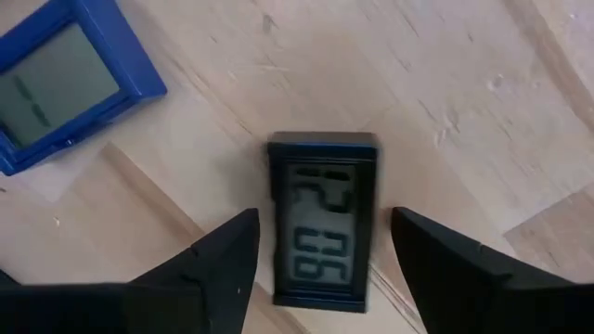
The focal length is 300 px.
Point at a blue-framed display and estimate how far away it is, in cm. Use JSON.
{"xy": [57, 79], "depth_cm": 8.9}
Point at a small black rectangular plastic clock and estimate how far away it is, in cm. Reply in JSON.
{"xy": [323, 220], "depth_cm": 9.5}
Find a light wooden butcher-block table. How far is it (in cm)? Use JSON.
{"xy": [445, 83], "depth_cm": 8.8}
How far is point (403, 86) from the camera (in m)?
0.09
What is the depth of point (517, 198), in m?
0.10
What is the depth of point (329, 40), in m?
0.09
